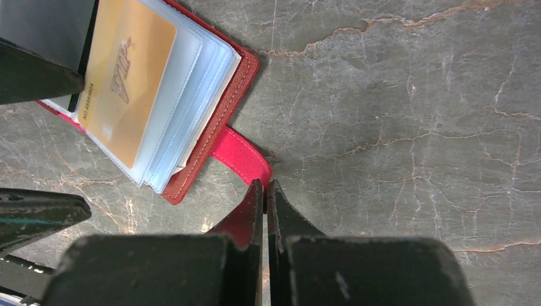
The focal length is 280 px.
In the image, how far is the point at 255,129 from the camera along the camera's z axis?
0.157 m

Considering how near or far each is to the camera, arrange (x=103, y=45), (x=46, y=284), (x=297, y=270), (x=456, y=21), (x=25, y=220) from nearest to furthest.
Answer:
(x=297, y=270)
(x=25, y=220)
(x=456, y=21)
(x=103, y=45)
(x=46, y=284)

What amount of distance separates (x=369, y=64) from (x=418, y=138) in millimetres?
46

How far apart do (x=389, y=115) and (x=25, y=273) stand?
0.335 meters

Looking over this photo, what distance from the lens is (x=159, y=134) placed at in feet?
0.484

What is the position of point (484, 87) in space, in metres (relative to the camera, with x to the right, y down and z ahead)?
(0.099, -0.031, 0.126)

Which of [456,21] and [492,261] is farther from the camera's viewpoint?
[492,261]

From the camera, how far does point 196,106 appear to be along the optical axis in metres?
0.141

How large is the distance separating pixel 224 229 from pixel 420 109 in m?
0.112

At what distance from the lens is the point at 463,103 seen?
130 mm

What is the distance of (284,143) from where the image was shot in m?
0.156

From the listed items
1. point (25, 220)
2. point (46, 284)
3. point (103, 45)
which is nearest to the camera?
point (25, 220)

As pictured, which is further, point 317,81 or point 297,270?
point 317,81

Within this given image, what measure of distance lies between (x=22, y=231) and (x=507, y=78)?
20.8 cm

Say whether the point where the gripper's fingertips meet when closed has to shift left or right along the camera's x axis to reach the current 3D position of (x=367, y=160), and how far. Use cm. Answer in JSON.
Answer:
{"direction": "right", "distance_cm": 5.5}

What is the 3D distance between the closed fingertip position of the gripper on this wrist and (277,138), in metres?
0.027

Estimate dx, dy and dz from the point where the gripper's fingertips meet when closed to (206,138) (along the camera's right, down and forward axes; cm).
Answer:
(-3.4, -2.6, 0.5)

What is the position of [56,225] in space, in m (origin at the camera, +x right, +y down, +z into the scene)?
(-0.083, 0.028, 0.106)

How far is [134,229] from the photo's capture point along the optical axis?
0.205 metres

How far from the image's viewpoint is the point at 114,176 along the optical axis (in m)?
0.191

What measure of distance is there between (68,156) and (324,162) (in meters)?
0.178

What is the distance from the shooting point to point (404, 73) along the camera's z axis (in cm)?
13.1

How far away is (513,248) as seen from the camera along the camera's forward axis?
0.149 metres

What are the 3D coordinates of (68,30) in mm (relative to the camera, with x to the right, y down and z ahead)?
(-116, -71, 157)

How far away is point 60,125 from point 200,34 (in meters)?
0.129

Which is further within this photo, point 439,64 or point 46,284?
point 46,284

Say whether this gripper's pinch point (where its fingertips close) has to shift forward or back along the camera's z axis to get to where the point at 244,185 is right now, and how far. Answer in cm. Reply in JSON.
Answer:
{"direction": "forward", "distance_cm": 2.1}
